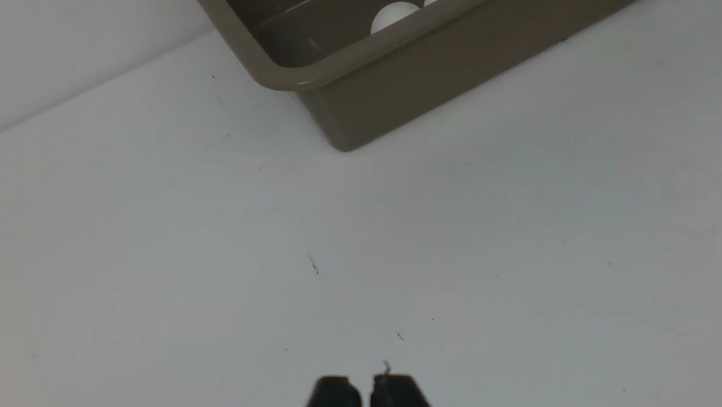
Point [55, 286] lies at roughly 0.49 meters from the camera.
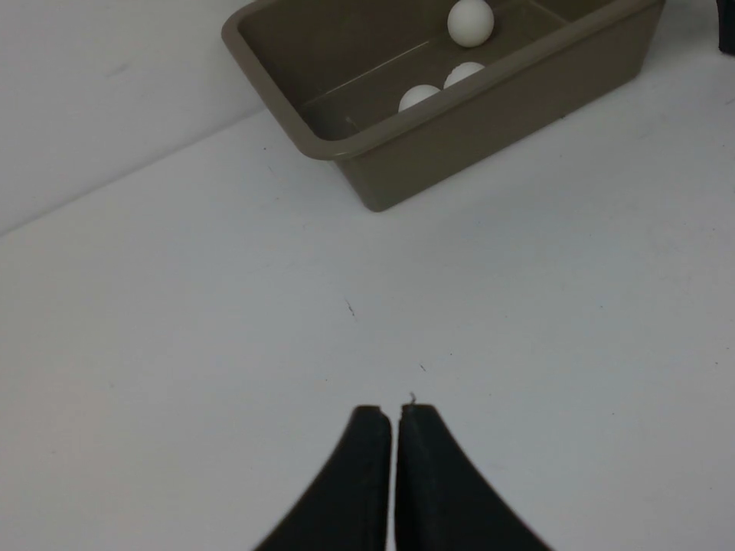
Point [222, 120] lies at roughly 0.62 meters from the camera.
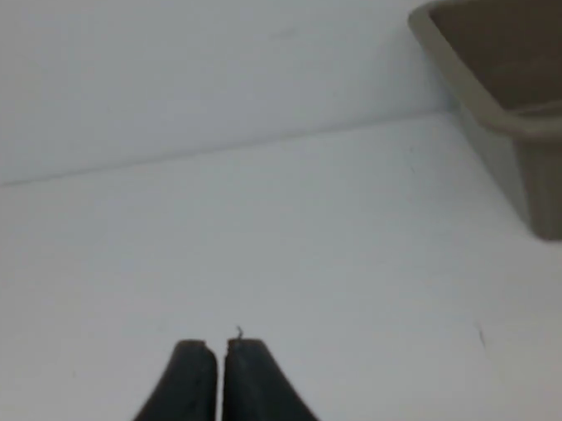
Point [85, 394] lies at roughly 0.37 meters from the camera.
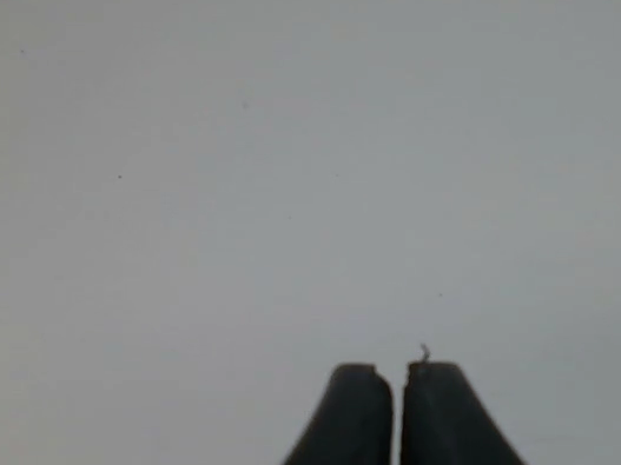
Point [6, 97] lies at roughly 0.44 meters from the camera.
